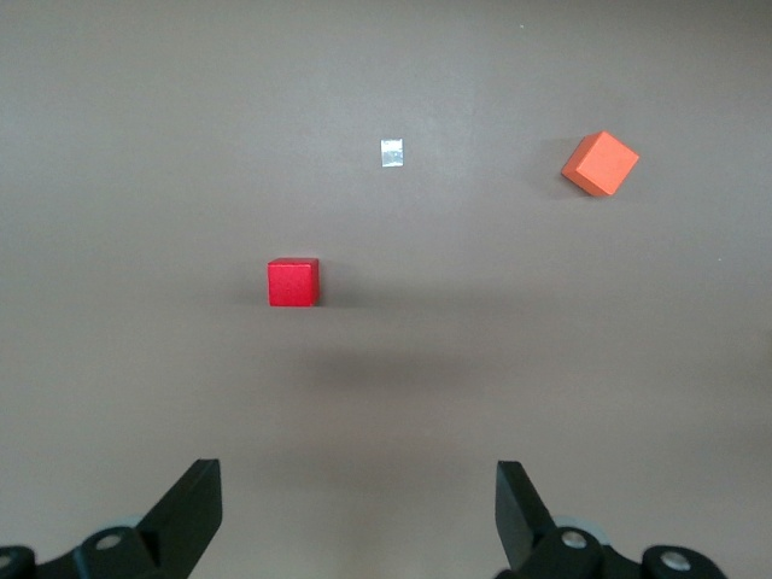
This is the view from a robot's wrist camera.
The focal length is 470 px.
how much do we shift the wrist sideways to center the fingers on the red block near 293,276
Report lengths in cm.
For the red block near 293,276: 9.5 cm to the left.
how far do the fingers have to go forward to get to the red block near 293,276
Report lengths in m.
About 0.354 m.
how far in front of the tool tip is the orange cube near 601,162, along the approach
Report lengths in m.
Around 0.342 m forward.
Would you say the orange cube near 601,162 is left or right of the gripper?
It's right for the orange cube near 601,162.
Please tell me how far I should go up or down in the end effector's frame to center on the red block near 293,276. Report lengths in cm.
In the end effector's frame, the vertical correction needed to align with the red block near 293,276 is 5.1 cm up.
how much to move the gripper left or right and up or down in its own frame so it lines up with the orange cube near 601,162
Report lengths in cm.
The in-plane displacement from the gripper axis to the orange cube near 601,162 amounts to 23.2 cm to the right and 17.3 cm up.
